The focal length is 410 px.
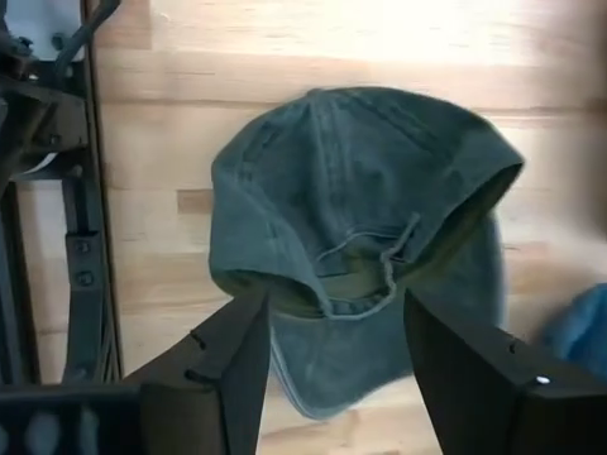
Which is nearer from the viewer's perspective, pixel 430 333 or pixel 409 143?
pixel 430 333

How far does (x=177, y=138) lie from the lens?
0.28m

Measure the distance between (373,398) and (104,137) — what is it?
0.28 meters

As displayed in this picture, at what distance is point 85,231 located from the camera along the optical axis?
10.39 inches

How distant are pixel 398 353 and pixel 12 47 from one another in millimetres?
290

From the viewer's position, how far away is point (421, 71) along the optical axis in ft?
0.94

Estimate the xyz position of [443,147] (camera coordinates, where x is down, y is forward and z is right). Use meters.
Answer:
(-0.052, 0.263, 0.090)

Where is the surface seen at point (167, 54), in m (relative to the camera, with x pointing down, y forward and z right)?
(-0.111, 0.264, -0.088)

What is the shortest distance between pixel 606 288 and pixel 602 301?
1.0cm

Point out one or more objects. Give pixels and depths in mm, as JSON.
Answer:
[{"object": "green hat", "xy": [364, 228], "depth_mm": 279}]

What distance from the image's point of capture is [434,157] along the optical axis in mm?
265

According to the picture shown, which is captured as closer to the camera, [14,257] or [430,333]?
[430,333]

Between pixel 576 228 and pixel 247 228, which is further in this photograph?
pixel 576 228

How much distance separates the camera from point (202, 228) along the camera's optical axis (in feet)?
0.95

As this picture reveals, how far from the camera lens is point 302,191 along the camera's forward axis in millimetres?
269

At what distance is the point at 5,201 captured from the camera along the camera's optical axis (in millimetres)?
254

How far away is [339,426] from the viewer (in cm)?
33.6

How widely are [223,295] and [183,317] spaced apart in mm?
33
